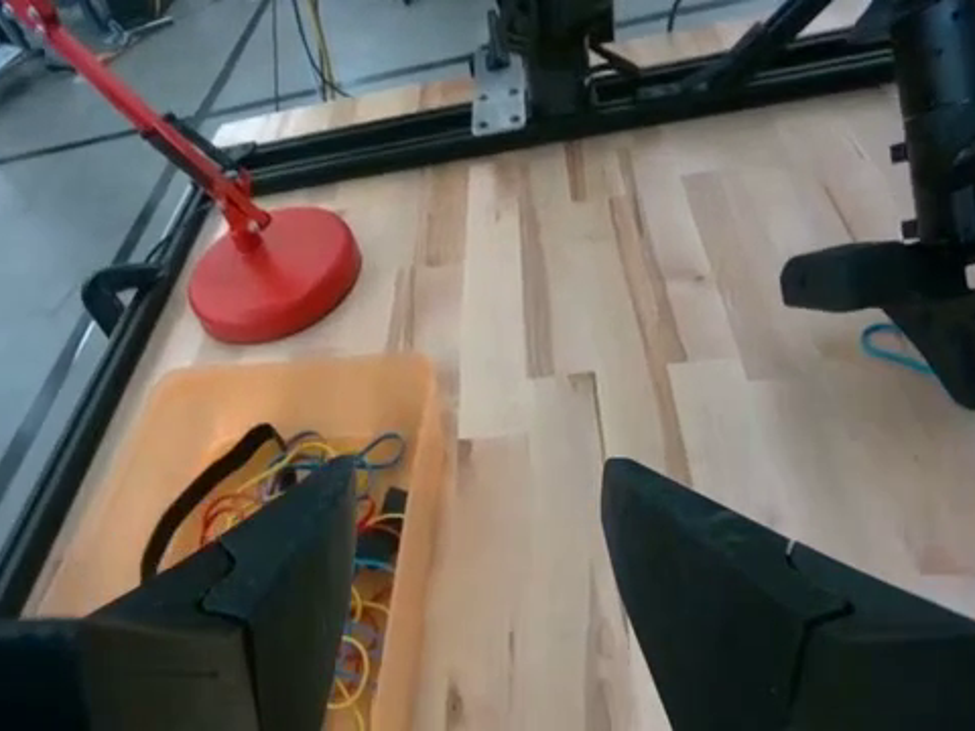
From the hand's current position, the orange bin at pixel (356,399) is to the left.
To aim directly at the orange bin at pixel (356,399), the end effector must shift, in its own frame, down.
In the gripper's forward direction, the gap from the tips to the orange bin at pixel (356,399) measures 0.285 m.
